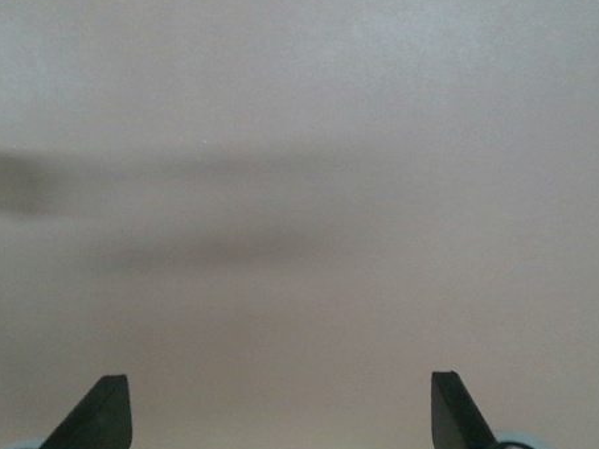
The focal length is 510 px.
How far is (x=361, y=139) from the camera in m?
0.58

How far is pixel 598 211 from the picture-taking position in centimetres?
58.5

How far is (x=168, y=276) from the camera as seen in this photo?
25.27 inches

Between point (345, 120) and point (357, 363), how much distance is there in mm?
306

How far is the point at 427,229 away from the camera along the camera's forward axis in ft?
1.98

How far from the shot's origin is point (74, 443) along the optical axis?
0.392 ft

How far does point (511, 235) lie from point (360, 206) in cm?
18.2

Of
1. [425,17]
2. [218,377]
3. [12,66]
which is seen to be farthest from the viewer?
[218,377]

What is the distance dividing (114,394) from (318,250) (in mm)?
479

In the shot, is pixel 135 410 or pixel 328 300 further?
pixel 135 410

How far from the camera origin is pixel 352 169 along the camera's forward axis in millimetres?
591

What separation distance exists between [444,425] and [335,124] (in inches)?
18.53

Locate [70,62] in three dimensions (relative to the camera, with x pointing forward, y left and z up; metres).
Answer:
(0.579, 0.261, 0.185)

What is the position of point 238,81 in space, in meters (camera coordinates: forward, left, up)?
(0.572, 0.068, 0.162)

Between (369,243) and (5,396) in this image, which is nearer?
(369,243)

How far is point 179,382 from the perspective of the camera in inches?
26.79

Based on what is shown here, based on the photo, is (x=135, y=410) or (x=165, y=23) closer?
(x=165, y=23)

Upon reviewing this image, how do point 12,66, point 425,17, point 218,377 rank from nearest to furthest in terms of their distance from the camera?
point 425,17 < point 12,66 < point 218,377

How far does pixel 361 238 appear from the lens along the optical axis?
0.61 metres

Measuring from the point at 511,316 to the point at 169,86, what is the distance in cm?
49.1

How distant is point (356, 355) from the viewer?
654 millimetres

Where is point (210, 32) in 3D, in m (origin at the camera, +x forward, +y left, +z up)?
(0.559, 0.098, 0.214)

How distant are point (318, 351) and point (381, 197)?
214 mm
